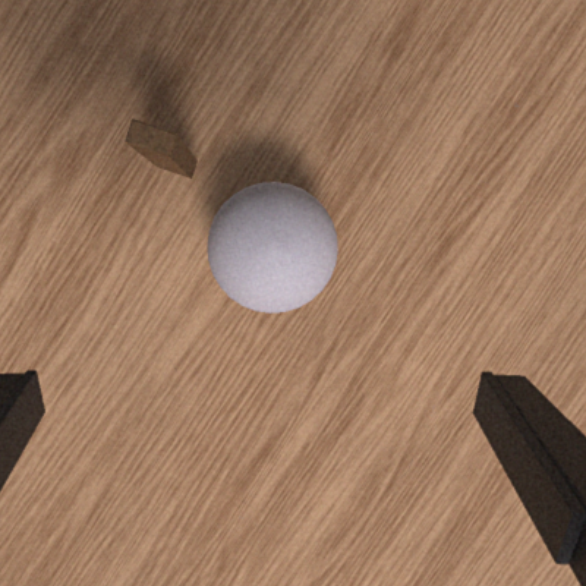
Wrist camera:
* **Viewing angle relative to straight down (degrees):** 5
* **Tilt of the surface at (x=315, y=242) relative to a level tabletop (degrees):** 38
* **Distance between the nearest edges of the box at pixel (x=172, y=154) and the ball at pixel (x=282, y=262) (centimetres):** 2.1
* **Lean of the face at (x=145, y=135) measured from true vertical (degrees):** 90
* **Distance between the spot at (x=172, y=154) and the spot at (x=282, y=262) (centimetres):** 5.2
